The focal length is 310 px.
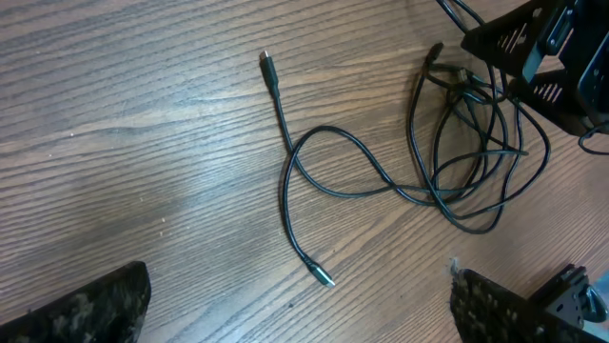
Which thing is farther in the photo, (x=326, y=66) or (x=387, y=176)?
(x=387, y=176)

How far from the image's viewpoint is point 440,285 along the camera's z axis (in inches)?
14.16

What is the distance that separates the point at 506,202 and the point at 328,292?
0.888 ft

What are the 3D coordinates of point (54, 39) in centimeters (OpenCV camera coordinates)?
(-17.6, -9.3, 21.5)

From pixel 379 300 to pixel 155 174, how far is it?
25.0 centimetres

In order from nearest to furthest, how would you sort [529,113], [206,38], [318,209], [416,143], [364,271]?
[206,38] < [318,209] < [364,271] < [416,143] < [529,113]

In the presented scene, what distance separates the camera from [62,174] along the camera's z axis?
21.6 cm

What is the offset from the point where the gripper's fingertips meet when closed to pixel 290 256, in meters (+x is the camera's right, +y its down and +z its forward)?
(-0.013, 0.044, 0.190)

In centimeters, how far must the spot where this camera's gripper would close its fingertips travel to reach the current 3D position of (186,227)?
18.1

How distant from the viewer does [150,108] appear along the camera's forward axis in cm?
23.9

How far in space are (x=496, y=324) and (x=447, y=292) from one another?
1.090 feet

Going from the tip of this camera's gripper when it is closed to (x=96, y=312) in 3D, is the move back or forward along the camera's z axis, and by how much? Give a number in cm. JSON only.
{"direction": "back", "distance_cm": 2.5}

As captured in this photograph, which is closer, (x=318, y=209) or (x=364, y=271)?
(x=318, y=209)

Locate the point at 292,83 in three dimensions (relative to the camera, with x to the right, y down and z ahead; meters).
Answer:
(-0.012, -0.082, 0.287)

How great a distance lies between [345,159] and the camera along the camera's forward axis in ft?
1.016

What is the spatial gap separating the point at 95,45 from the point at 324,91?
7.46 inches

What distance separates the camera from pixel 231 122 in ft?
0.868

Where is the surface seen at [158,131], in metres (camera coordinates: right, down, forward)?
(-0.115, -0.031, 0.241)

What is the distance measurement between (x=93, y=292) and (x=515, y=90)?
383 mm

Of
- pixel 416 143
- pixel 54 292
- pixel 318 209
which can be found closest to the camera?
pixel 54 292

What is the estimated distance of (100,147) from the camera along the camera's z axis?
0.740 feet

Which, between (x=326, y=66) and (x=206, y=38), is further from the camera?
(x=326, y=66)

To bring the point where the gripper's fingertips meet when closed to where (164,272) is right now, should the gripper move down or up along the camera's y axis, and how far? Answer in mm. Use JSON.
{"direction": "down", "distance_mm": 45}

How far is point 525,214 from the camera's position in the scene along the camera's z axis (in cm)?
42.6

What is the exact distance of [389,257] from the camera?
0.331 m

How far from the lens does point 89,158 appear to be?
0.223m
